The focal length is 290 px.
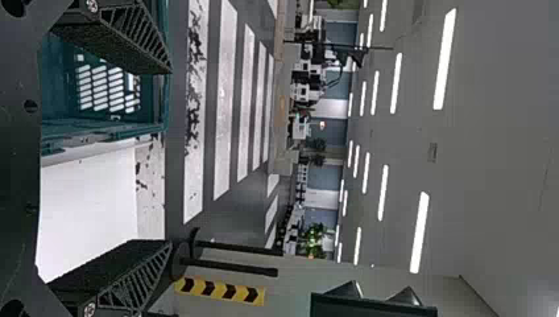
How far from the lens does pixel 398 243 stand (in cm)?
492.2

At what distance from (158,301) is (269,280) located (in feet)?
3.11

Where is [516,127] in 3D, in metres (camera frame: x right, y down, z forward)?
(1.917, -0.241, 2.295)

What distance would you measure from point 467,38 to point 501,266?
2.44m

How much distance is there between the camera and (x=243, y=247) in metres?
2.80

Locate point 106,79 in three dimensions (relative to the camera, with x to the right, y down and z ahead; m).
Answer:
(-0.259, -0.115, 0.424)

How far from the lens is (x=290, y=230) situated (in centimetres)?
1023.0

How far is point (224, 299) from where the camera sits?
2.38 metres

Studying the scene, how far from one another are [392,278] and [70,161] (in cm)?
301.6

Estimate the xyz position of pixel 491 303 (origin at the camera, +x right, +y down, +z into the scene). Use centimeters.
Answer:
(179.4, 123.9, 240.4)

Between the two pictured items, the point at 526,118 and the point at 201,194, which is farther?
the point at 201,194

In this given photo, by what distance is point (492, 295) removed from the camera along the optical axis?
7.877ft

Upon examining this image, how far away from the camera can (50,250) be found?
42.7cm

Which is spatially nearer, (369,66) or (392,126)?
(392,126)

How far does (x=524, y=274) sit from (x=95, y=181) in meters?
2.76

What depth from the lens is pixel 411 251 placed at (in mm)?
4297

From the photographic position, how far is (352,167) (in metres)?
11.53

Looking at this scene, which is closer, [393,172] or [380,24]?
[393,172]

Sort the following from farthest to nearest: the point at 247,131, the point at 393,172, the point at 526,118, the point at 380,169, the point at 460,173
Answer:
the point at 380,169
the point at 393,172
the point at 247,131
the point at 460,173
the point at 526,118

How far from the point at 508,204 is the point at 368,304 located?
158.3 cm

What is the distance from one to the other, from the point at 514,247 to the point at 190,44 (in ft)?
10.01

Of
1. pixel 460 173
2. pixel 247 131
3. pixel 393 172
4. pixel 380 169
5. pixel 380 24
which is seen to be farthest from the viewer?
pixel 380 24

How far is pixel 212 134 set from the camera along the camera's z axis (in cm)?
307.9
